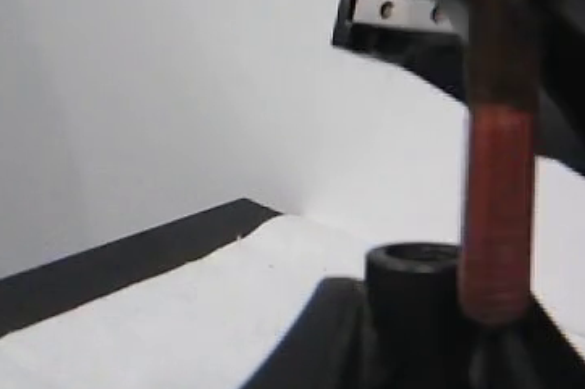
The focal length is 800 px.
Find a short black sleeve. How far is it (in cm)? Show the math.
Pixel: (419, 388)
Edge pixels: (368, 376), (470, 378)
Size in pixels = sqrt((470 - 368)^2 + (378 - 376)^2) = 102 px
Physical size: about 1.3 cm
Depth = focal length * physical size / size in pixels = 800 * 1.3 / 102 = 10.2 cm
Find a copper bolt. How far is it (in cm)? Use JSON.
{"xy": [500, 84], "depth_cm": 9.3}
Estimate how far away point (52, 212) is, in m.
1.055
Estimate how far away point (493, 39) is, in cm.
9.4
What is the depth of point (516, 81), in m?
0.093
